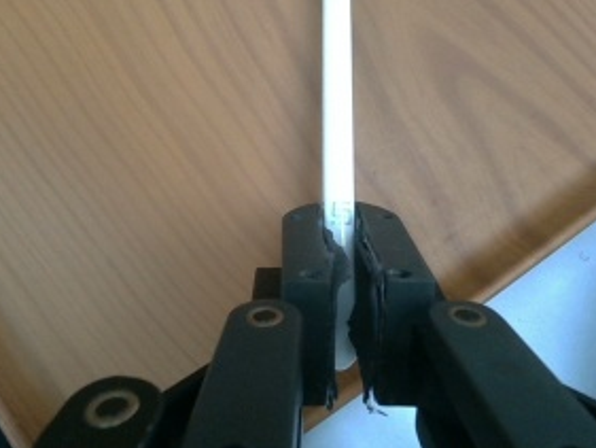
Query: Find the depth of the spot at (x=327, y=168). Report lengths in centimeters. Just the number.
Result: 10.0
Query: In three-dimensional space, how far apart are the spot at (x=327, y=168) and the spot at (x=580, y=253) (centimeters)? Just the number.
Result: 7.8
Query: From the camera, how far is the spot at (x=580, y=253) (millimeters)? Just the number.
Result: 126
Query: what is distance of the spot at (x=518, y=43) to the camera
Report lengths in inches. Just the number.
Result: 5.0
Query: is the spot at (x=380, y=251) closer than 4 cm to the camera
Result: no
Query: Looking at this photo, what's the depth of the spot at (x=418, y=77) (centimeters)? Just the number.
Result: 12.5
